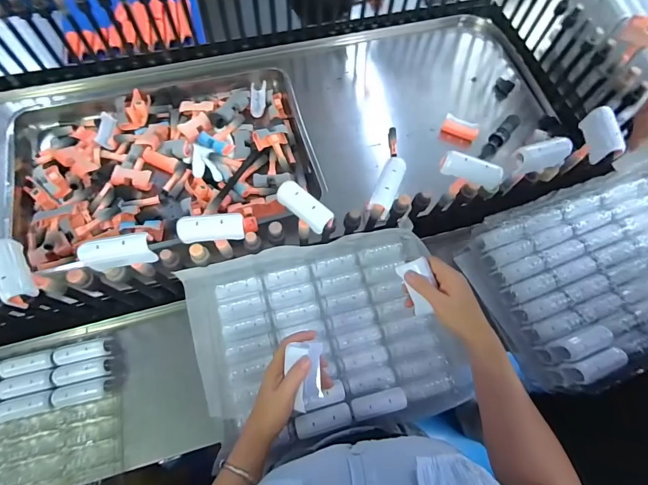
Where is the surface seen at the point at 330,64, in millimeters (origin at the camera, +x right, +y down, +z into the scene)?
(19, -533, 1066)

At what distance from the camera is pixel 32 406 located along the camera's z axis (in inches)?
20.26

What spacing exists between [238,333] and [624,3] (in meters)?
1.006

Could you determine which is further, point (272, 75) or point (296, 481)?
point (272, 75)

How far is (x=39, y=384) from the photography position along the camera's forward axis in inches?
20.97

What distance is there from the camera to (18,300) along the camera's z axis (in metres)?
0.402

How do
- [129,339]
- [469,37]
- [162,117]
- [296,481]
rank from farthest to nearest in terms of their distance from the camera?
[469,37]
[162,117]
[129,339]
[296,481]

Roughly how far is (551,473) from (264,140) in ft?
2.245

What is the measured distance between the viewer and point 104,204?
704 millimetres

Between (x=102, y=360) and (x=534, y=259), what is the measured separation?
2.317ft

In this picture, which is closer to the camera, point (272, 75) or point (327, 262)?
point (327, 262)

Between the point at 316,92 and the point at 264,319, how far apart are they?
2.633ft

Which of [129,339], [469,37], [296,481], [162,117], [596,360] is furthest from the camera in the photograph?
[469,37]

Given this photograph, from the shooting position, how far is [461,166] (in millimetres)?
477

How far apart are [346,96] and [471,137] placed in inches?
19.33

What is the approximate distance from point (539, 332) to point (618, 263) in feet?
0.628

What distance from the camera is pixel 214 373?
50.7 cm

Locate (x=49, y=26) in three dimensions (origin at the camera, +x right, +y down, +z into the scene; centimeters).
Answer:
(-57.2, -45.0, 73.8)

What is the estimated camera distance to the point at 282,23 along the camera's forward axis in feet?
2.868

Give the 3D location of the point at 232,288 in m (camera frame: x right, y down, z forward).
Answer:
(-0.147, 0.074, 0.574)

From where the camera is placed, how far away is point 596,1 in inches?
31.50

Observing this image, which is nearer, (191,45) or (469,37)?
(191,45)

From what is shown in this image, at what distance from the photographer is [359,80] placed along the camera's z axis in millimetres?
1166
